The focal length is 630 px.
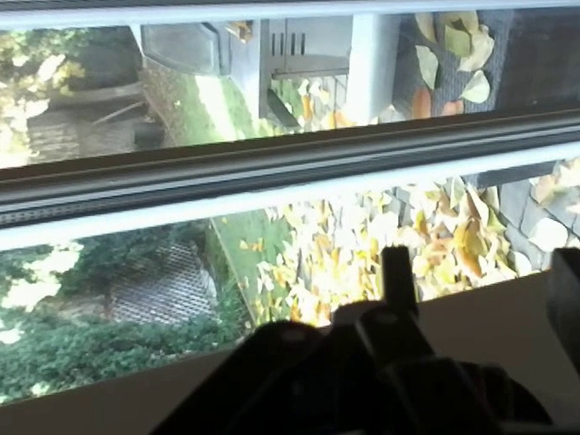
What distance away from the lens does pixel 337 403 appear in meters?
0.12

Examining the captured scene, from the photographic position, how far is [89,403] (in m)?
0.22

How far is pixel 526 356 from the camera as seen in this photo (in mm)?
230

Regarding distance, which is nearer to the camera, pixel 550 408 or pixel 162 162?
pixel 550 408

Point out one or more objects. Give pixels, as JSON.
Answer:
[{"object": "lock", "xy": [524, 397]}]

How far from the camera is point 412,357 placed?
0.10 metres

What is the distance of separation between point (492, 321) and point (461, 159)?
0.20 metres

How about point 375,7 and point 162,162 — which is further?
point 375,7

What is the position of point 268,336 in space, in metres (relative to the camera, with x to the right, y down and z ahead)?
(-0.004, 0.022, 0.120)

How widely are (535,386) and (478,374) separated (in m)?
0.04

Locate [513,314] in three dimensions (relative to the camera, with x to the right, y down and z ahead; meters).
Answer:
(0.092, 0.040, 0.249)

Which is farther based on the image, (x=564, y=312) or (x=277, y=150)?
(x=277, y=150)

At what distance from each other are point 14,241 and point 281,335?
263 millimetres

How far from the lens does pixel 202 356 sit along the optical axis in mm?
232

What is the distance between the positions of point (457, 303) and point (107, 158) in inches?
8.25

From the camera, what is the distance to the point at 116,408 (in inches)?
8.45

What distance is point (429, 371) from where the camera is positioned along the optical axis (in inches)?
3.91

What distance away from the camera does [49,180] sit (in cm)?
34.3
